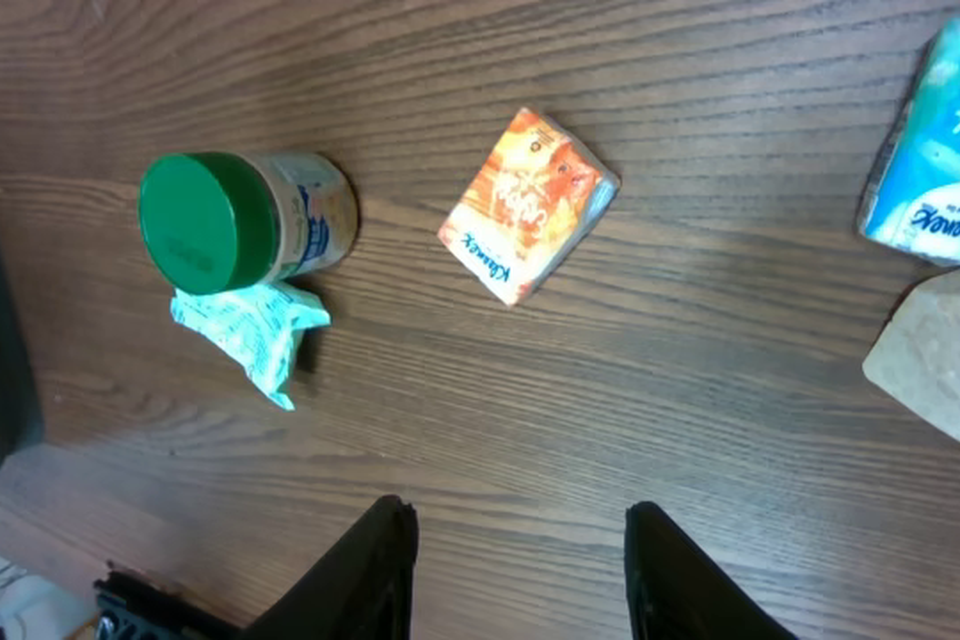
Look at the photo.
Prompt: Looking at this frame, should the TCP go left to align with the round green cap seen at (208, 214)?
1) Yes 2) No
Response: 1

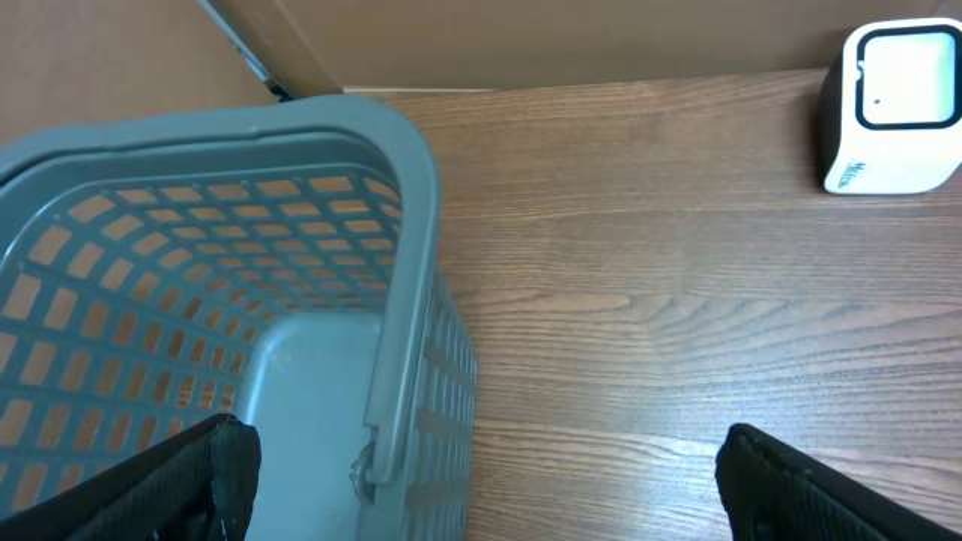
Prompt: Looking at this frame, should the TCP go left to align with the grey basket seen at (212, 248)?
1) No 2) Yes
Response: 2

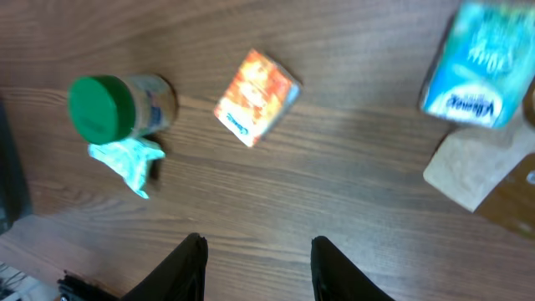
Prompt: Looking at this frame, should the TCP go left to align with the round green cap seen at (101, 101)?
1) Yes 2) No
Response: 1

